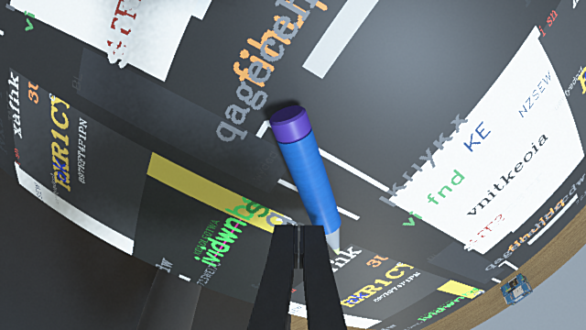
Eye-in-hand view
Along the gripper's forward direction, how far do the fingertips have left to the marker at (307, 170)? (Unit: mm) approx. 7mm
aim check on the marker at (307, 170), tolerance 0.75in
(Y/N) N
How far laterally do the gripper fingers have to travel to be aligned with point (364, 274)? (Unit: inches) 2.1in right
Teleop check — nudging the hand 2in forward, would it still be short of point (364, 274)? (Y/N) N
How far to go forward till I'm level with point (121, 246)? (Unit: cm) approx. 2.1cm
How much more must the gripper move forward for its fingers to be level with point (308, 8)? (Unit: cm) approx. 2.4cm
